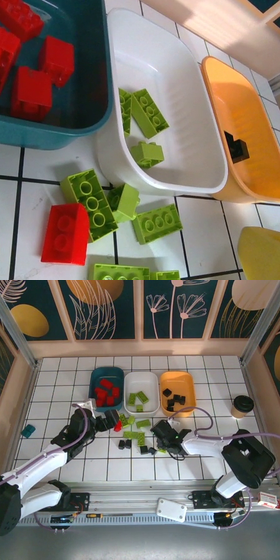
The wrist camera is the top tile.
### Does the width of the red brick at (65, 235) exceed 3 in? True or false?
false

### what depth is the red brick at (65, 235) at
around 7.9 in

